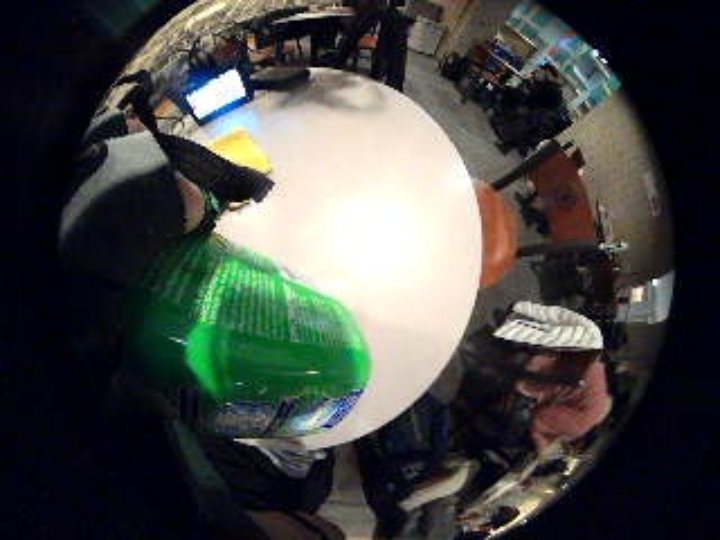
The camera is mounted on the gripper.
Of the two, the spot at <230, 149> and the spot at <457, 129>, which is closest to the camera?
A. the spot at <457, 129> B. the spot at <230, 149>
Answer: B
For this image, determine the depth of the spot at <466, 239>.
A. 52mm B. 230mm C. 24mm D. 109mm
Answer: B
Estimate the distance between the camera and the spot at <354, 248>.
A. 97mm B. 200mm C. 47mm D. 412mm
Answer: B
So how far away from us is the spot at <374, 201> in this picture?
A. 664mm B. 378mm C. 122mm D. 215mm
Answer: D
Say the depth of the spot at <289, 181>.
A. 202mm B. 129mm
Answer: A
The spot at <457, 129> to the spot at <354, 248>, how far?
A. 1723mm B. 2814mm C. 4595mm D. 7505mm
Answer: A
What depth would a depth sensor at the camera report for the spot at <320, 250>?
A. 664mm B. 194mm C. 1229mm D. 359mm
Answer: B
